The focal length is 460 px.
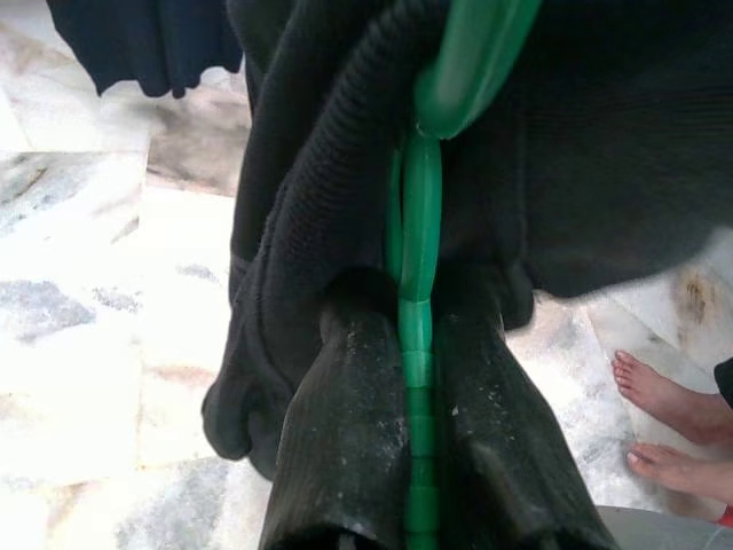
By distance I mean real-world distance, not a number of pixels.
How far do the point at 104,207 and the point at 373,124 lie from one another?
97.2 cm

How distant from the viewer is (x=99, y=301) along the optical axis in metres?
0.796

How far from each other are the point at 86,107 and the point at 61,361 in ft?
1.931

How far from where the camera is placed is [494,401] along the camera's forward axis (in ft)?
0.194

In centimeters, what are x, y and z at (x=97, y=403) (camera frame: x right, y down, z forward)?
(-42.0, 19.6, 71.5)

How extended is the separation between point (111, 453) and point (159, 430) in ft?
0.233

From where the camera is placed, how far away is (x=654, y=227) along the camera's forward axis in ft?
0.269

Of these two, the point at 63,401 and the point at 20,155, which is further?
the point at 20,155

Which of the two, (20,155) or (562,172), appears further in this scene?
(20,155)

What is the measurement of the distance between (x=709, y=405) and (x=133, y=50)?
1299mm

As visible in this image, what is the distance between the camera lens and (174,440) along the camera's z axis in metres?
0.715

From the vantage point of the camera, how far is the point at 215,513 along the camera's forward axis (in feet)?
2.252

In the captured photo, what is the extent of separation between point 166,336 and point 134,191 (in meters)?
0.324

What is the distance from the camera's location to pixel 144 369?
0.757 meters

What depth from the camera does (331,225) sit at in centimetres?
8.2

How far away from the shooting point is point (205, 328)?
813mm

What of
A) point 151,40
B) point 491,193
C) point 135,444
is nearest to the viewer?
point 491,193

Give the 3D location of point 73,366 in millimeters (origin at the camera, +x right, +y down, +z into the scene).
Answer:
(-471, 141, 736)

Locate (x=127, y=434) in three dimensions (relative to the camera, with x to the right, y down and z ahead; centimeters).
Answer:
(-36.7, 24.1, 70.4)

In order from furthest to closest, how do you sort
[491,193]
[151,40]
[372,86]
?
[151,40] > [491,193] > [372,86]

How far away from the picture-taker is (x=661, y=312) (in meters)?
1.043

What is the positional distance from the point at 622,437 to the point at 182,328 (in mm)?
844

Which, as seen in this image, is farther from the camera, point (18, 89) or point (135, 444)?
point (18, 89)
